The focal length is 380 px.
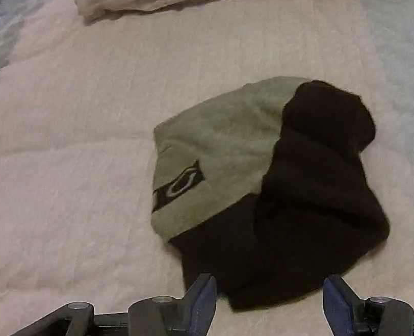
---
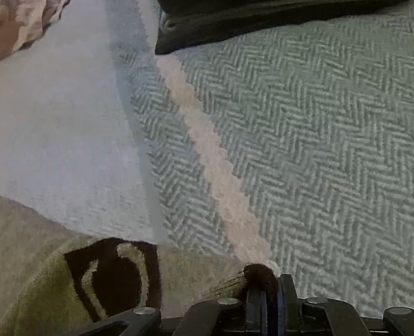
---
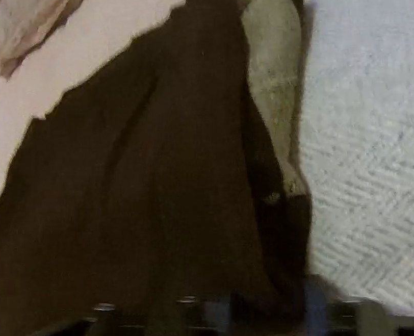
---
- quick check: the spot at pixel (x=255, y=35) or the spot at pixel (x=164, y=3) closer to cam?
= spot at pixel (x=255, y=35)
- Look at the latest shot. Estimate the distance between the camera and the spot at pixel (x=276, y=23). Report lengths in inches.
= 8.3
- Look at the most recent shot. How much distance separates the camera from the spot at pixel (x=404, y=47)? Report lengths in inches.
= 6.9
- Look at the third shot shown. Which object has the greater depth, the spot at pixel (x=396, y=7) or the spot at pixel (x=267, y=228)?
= spot at pixel (x=396, y=7)
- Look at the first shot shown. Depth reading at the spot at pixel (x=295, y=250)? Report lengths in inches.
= 16.5
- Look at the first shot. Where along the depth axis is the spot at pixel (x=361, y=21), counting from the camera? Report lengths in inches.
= 26.2
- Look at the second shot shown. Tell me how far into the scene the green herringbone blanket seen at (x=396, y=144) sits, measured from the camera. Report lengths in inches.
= 10.5
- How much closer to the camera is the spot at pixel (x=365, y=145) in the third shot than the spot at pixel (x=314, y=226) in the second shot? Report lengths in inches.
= 3.1
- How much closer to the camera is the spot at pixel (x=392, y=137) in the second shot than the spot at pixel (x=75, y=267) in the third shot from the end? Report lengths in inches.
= 10.4
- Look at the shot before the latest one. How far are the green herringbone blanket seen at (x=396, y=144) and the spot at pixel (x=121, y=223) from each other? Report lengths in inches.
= 8.9
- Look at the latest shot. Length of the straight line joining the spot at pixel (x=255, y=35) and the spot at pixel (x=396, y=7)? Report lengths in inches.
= 3.3
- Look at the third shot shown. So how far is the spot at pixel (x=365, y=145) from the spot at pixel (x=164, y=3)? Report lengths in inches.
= 11.4
